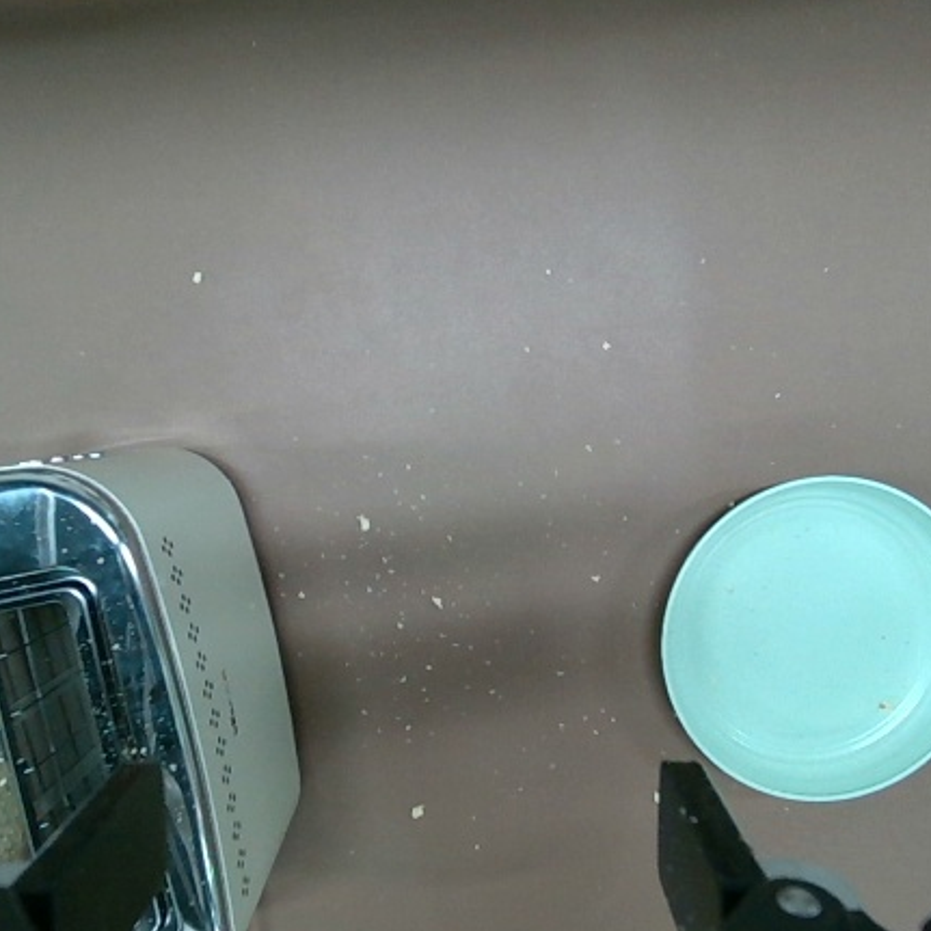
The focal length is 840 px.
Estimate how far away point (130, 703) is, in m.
0.331
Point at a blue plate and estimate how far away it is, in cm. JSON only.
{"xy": [828, 614], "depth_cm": 51.6}
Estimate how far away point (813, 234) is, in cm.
50.6
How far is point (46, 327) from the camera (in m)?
0.499
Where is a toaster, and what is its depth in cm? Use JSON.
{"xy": [87, 584], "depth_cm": 32.9}
